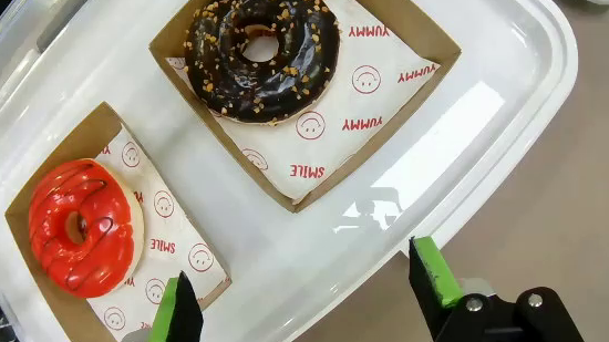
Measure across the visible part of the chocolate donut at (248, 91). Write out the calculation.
Actual size ≈ 9.0 cm
Edge pixels: (185, 48), (338, 48)
Apparent size = 338 - 185 = 153 px
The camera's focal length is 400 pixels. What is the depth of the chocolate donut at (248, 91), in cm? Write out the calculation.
Distance = focal length * actual size / apparent size = 400 * 9.0 / 153 = 23.5 cm
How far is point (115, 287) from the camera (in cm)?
23.0
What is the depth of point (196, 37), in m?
0.231
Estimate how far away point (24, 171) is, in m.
0.273
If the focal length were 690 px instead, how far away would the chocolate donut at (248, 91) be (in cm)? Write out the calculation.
Distance = focal length * actual size / apparent size = 690 * 9.0 / 153 = 40.6 cm
